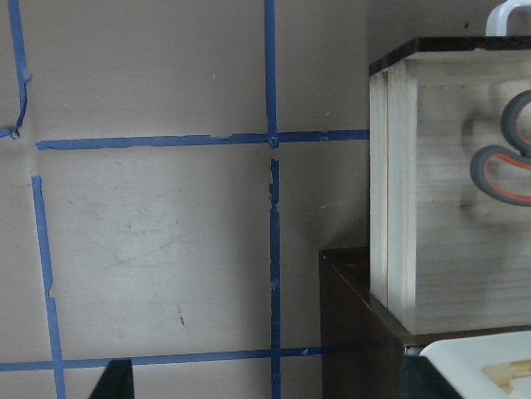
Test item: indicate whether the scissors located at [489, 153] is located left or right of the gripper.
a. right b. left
a
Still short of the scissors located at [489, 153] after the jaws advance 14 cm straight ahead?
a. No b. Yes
b
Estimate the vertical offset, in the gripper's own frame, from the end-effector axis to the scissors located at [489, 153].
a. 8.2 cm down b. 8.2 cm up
b
